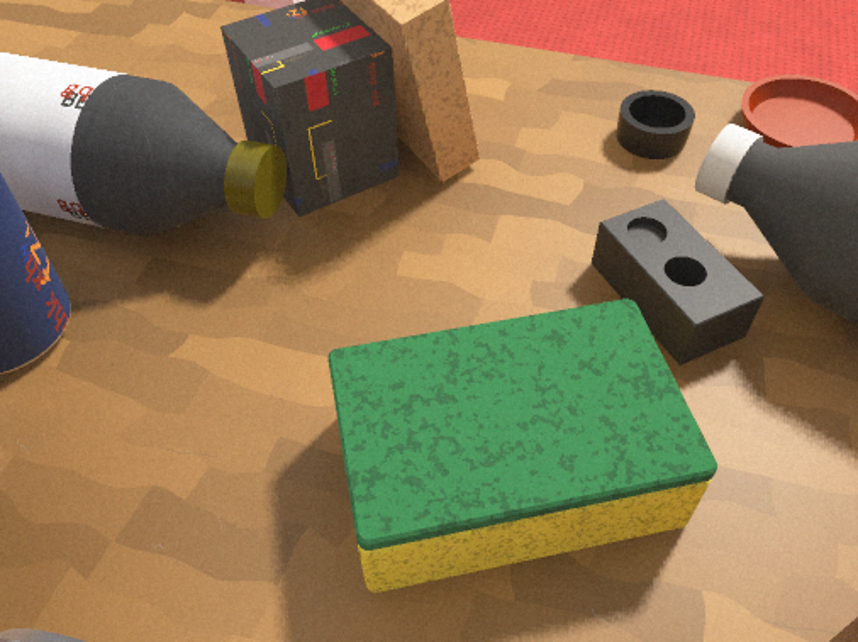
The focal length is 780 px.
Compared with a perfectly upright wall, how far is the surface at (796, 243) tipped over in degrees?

1 deg

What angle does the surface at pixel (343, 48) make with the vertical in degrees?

90 deg

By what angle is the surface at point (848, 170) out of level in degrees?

36 deg

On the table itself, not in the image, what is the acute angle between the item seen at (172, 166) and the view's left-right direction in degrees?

17 deg

